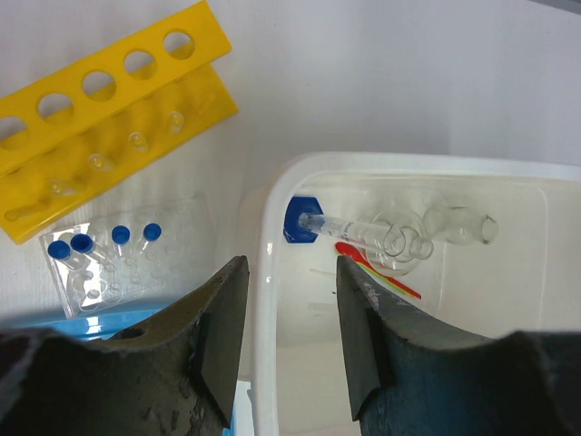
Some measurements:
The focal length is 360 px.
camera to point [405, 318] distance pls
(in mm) 83 millimeters
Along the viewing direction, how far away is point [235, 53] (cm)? 36.0 centimeters
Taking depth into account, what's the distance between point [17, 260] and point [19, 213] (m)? 0.044 meters
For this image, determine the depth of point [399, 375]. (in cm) 6.3 centimeters
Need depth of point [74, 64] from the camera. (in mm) 237 millimeters
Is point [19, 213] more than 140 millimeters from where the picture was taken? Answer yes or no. yes
